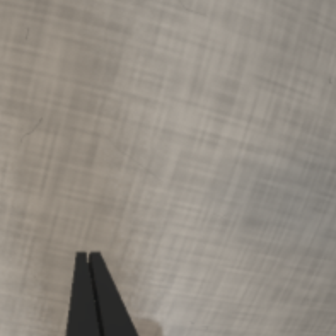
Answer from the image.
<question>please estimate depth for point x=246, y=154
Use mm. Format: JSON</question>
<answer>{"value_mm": 189}</answer>
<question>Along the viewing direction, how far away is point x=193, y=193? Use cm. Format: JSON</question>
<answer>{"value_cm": 18.9}</answer>
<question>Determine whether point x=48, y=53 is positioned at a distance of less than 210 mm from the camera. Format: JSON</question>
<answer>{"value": true}</answer>
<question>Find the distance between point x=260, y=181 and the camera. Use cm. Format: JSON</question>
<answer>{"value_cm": 19.5}</answer>
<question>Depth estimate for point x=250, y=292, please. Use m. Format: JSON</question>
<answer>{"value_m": 0.214}</answer>
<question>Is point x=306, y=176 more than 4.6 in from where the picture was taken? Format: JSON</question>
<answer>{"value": true}</answer>
